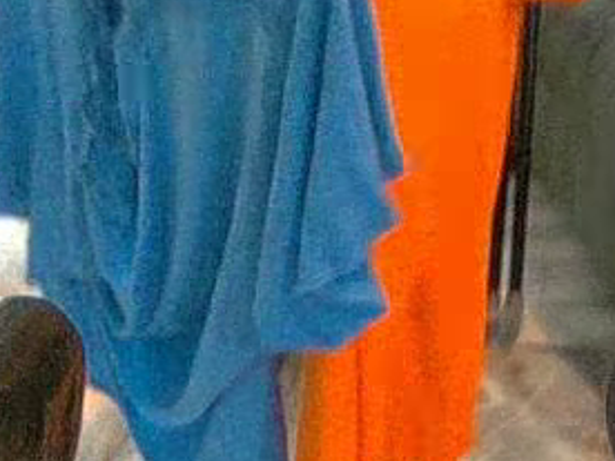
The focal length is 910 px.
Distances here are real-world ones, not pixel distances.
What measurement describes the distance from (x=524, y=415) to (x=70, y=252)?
73.2 cm

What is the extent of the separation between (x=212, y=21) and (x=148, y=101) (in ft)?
0.234

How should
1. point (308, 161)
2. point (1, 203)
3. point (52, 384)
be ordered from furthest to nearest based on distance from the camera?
1. point (1, 203)
2. point (308, 161)
3. point (52, 384)

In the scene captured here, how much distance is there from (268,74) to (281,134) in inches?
1.39

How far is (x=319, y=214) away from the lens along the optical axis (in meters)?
0.463

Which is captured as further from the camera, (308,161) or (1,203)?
(1,203)

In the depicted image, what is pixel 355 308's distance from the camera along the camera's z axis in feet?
1.573

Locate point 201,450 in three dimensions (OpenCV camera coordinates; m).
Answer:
(-0.082, 0.172, 0.695)

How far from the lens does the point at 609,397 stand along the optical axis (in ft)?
0.346

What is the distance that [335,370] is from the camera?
610 millimetres

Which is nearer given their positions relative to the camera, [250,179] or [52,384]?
[52,384]

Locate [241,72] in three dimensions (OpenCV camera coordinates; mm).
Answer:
(-34, -83, 491)

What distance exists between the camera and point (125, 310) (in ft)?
1.971

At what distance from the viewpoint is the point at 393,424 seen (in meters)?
0.696

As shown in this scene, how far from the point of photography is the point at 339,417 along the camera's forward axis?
625 mm

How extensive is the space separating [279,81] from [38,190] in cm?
19.8

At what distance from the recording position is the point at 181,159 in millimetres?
540

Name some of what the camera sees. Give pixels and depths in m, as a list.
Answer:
- blue shirt (174,159): 0.543 m
